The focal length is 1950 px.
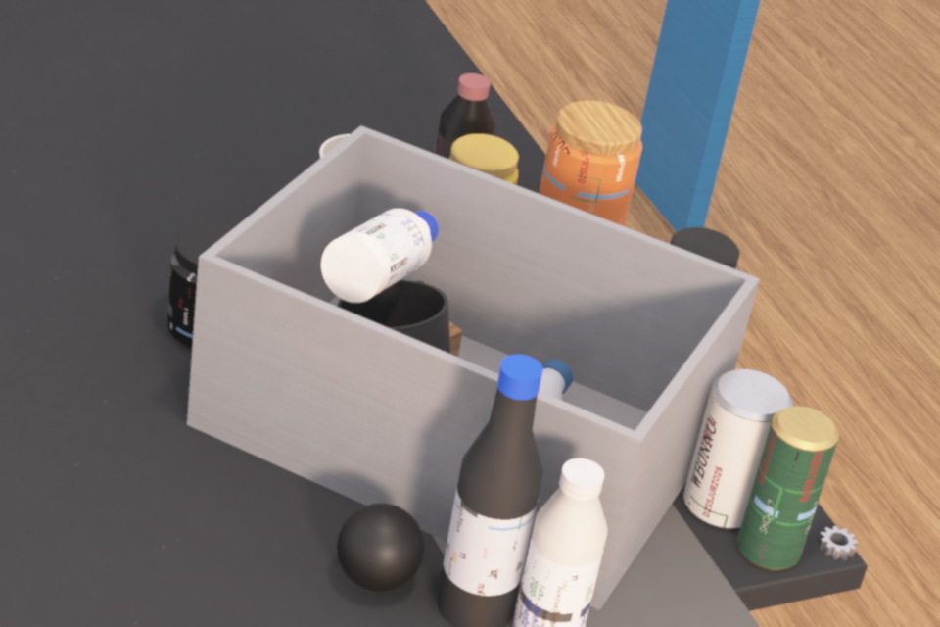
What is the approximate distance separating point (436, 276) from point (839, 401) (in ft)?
4.371

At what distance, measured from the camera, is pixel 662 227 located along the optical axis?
3.269 m

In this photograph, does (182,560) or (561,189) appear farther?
(561,189)

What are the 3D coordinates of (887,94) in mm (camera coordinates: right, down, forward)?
(811, -425, 3782)

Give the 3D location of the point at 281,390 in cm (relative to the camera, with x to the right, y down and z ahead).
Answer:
(-15.0, 6.1, 155.3)

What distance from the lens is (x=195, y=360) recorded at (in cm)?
158.0

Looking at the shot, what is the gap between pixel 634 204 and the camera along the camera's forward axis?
3.318 meters

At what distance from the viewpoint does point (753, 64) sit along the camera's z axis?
12.493 feet

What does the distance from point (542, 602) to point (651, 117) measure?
1.959 metres

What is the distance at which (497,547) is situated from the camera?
55.89 inches

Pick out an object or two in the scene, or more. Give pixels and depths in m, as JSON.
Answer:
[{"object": "can", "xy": [787, 487], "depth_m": 1.522}, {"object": "jar", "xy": [593, 159], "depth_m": 1.820}]

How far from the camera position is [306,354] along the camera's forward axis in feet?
4.990

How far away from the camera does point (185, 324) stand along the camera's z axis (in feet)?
5.537

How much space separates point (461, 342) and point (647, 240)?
0.727ft

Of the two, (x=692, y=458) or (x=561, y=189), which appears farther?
(x=561, y=189)

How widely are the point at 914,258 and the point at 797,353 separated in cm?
40.1

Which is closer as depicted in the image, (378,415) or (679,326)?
(378,415)

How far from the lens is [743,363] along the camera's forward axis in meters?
2.982
